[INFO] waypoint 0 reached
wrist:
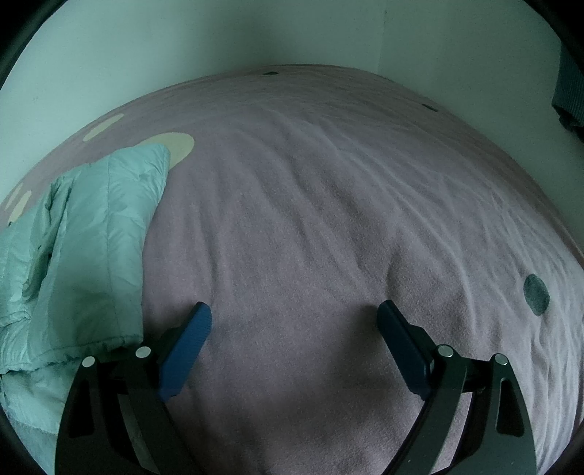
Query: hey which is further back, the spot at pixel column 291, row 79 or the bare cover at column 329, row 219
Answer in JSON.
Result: {"value": "spot at pixel column 291, row 79"}
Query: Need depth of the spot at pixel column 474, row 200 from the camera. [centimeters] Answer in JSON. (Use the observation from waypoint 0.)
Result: {"value_cm": 16.0}
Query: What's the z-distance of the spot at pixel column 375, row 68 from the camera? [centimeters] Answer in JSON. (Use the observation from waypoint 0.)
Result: {"value_cm": 53.1}
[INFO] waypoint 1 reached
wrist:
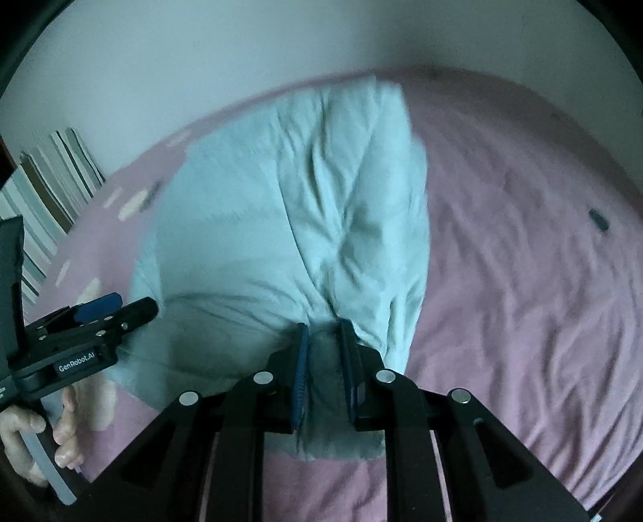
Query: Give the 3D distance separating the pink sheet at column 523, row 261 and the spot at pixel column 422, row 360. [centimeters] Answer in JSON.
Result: {"value_cm": 11.9}
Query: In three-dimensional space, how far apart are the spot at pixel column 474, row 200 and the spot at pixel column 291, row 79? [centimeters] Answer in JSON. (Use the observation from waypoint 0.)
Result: {"value_cm": 41.0}
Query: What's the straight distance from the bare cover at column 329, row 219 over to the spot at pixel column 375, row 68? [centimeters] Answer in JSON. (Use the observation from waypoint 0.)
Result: {"value_cm": 74.2}
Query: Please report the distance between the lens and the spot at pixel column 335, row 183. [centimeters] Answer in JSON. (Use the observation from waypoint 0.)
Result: {"value_cm": 15.8}
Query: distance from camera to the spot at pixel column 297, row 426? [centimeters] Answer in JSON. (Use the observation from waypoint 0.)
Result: {"value_cm": 7.0}
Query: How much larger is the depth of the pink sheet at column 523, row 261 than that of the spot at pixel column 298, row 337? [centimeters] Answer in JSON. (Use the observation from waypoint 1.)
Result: {"value_cm": 4.7}
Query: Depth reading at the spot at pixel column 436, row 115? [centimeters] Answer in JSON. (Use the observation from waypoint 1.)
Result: {"value_cm": 31.3}
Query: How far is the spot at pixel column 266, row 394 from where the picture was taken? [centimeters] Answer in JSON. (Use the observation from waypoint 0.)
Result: {"value_cm": 7.9}
